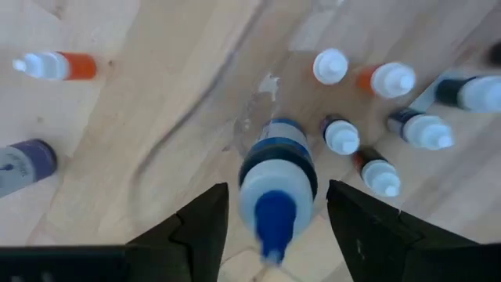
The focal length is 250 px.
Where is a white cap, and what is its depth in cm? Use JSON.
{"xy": [331, 61], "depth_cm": 14.1}
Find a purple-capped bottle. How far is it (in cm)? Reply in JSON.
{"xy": [28, 160], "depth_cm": 19.6}
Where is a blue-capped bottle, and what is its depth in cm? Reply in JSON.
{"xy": [277, 181], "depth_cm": 10.6}
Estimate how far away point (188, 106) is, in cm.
20.2
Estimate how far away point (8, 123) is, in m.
0.229
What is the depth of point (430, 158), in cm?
18.3
